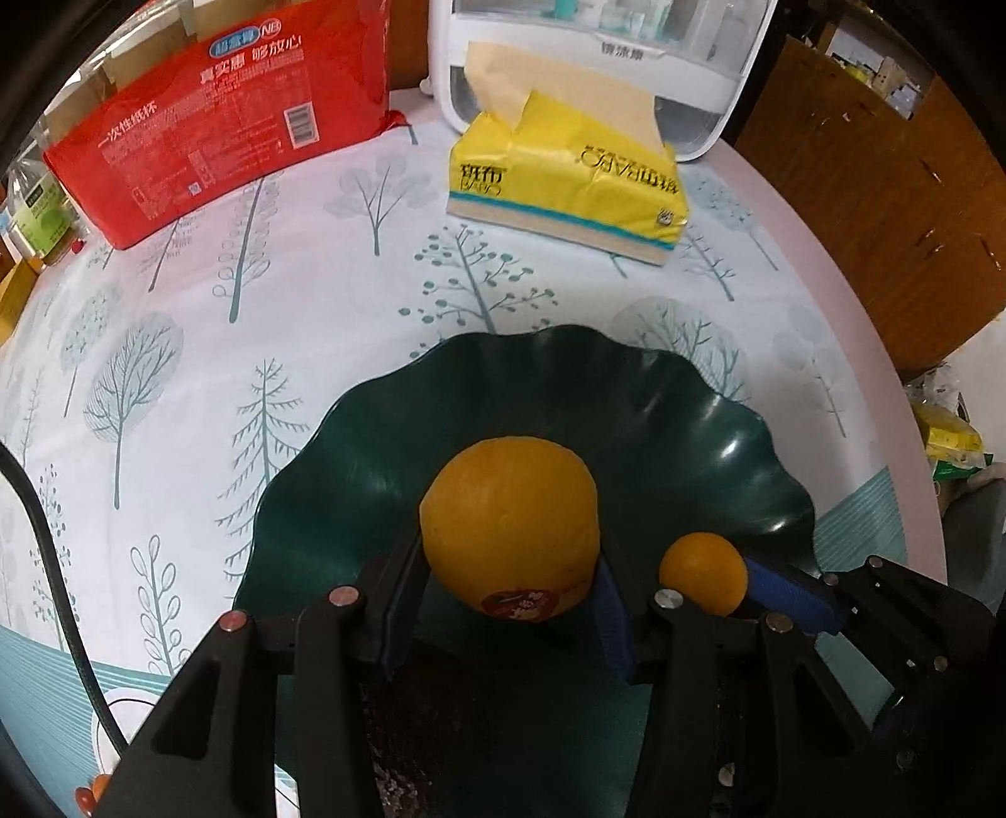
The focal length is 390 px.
Input: If the picture were reflected across its vertical centre line, is the tree-print worktop at (188,314) then to the left or right of the big orange at (509,522)?
Output: right
Input: Trimming the picture from its right side, which would disappear sooner: the tree-print worktop at (188,314) or the big orange at (509,522)?
Output: the big orange
